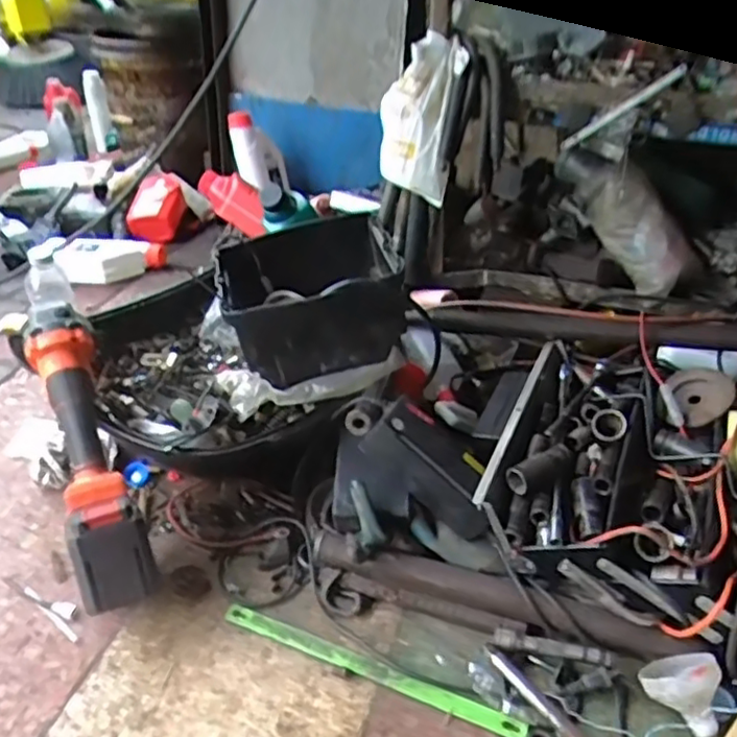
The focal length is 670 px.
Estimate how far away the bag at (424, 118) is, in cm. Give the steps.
Edges: (434, 31), (405, 190)
Physical size ≈ 23.2 cm
Apparent size = √((434 - 405)² + (190 - 31)²) = 162 px
Depth = focal length · physical size / apparent size = 670 · 23.2 / 162 = 96.0 cm
